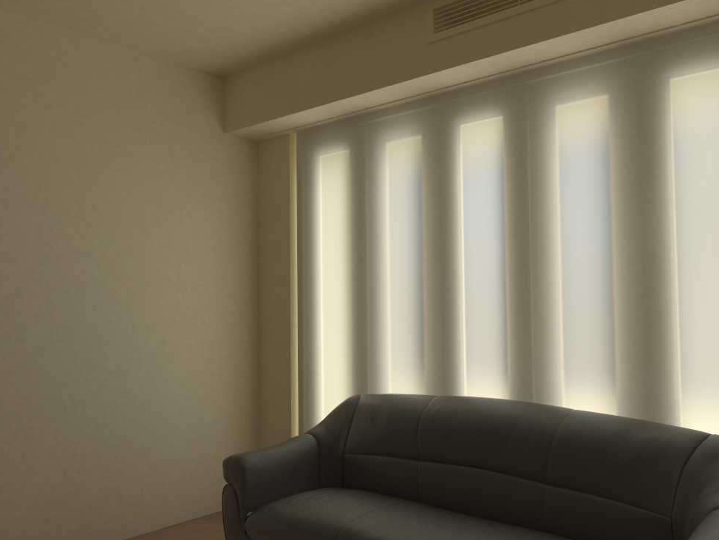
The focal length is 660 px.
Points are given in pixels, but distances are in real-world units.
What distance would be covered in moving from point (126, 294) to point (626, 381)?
9.35ft

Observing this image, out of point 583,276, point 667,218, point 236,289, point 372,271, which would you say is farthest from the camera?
point 236,289

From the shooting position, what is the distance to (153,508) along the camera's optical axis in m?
4.07

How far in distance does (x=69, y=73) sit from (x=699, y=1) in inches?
128

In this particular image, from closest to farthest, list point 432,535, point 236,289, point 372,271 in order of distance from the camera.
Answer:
point 432,535, point 372,271, point 236,289

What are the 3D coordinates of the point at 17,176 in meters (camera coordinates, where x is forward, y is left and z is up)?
(3.55, 1.86, 0.51)

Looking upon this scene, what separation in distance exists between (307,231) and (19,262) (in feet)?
5.73

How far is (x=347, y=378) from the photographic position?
415 cm

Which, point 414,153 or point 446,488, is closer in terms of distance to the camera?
point 446,488

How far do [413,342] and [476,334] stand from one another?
43cm

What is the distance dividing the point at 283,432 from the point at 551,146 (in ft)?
8.60

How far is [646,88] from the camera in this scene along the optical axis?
3.00 m

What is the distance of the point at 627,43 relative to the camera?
3.05m

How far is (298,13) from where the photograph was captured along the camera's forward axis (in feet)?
11.9

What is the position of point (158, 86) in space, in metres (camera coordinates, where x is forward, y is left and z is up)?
(4.23, 1.30, 1.18)

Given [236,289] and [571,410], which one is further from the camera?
[236,289]

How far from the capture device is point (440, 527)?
2723mm

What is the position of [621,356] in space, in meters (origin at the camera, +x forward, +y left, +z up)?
(3.03, -1.21, -0.40)

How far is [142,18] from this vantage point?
12.0 feet

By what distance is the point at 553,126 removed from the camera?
329 cm

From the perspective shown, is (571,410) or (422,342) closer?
(571,410)

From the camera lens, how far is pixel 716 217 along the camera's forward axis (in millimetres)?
2791

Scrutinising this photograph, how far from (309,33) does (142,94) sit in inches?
45.0
